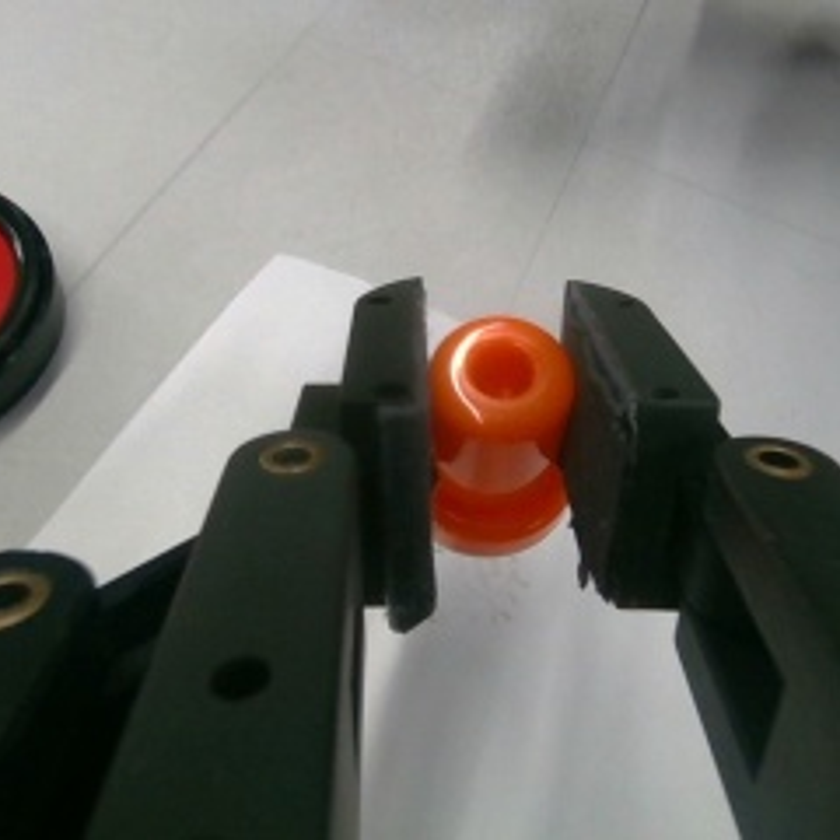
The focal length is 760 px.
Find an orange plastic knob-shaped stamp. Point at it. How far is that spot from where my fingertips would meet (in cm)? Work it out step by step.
Where the fingertips would meet: at (474, 387), depth ≈ 10.8 cm
Orange plastic knob-shaped stamp: at (498, 362), depth ≈ 9.7 cm
Forward = object depth − fingertip depth = 9.7 − 10.8 = -1.1 cm
Right of the fingertips ≈ 0.3 cm
Down from the fingertips ≈ -0.3 cm
Distance = √(forward² + right² + down²) = √((-1.1)² + 0.3² + (-0.3)²) = 1.2 cm
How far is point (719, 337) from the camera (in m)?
0.20
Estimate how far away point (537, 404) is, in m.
0.10
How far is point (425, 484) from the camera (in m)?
0.08
